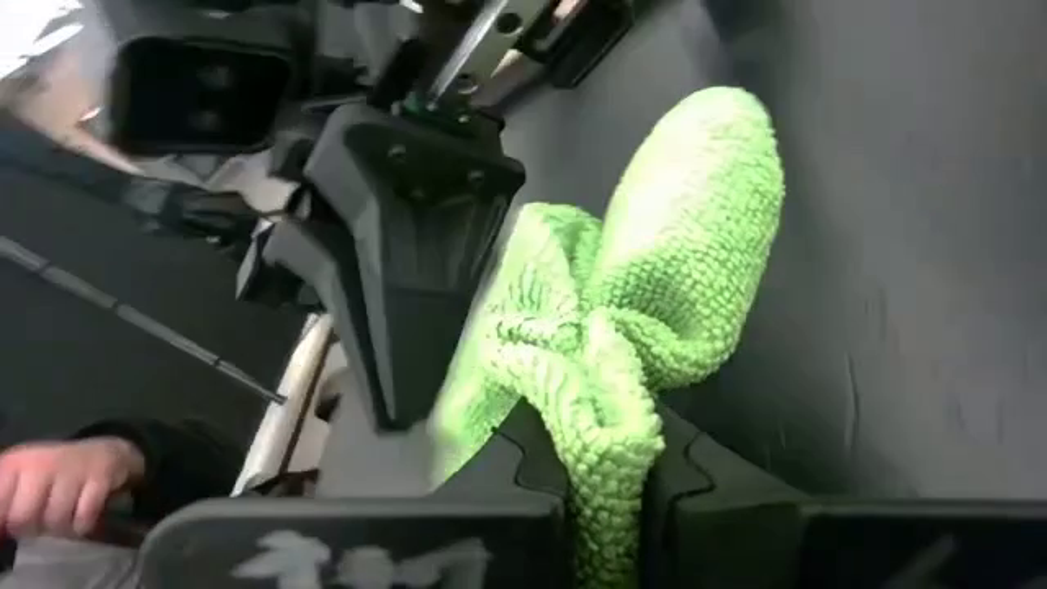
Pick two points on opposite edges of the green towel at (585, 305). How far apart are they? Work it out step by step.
Physical size ≈ 4.9 cm
Opposite edges: (499, 268), (720, 364)
Apparent size = sqrt((720 - 499)^2 + (364 - 268)^2) = 241 px
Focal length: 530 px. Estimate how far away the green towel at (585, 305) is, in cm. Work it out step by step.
Distance from the camera = focal length * physical size / apparent size = 530 * 4.9 / 241 = 10.8 cm
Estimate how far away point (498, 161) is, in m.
0.160
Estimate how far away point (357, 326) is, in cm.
13.9
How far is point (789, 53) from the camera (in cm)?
28.6
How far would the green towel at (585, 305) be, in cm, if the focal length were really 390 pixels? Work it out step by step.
Distance from the camera = focal length * physical size / apparent size = 390 * 4.9 / 241 = 7.9 cm
